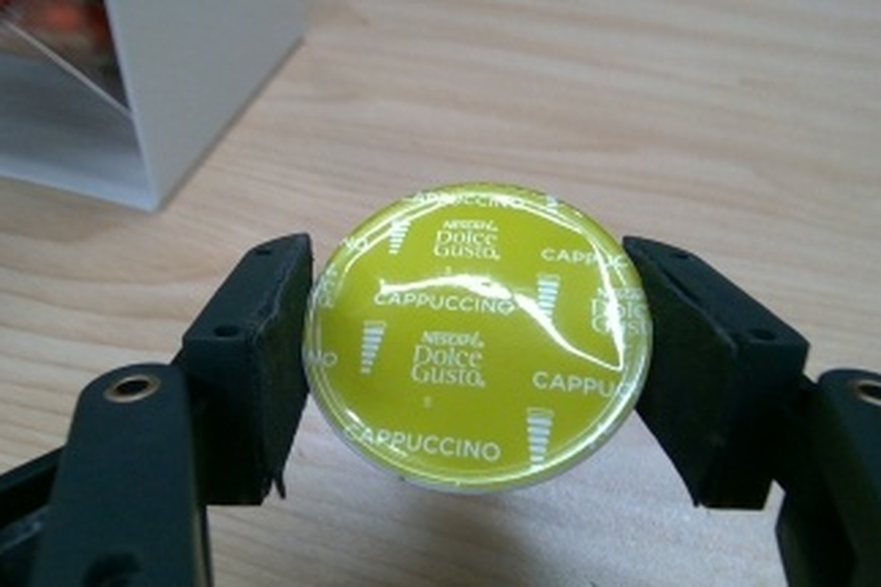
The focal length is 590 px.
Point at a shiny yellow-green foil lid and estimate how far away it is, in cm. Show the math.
Pixel: (477, 335)
Opposite edges: (305, 338), (648, 338)
Apparent span = 648 - 305 = 343 px
Real span ≈ 5.3 cm
Distance from the camera = focal length · real span / apparent span = 590 · 5.3 / 343 = 9.1 cm
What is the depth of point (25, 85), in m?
0.251
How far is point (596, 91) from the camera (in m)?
0.253
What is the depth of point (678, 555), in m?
0.132
